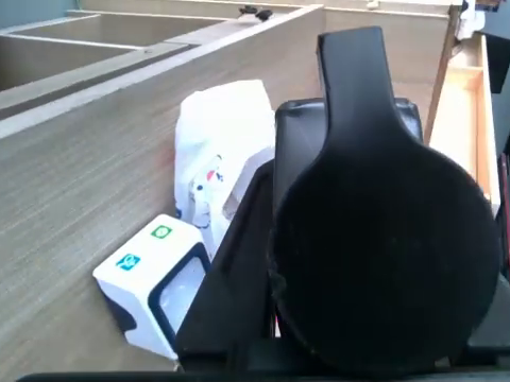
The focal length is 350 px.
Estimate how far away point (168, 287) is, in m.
0.323
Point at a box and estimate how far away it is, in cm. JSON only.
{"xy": [150, 276], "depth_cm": 30.5}
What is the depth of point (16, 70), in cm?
69.0
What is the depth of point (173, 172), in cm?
38.1
